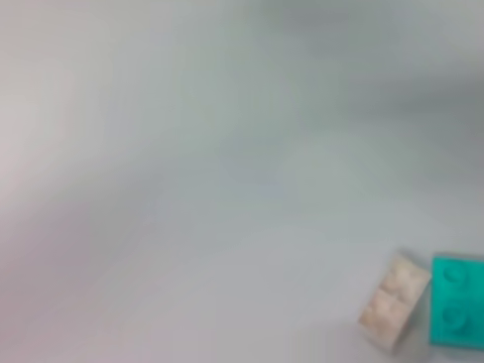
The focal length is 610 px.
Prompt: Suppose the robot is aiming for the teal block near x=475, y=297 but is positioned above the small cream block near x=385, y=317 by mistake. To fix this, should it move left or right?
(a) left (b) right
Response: b

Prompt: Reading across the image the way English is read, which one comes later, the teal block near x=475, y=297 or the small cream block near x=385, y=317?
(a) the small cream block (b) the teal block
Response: b

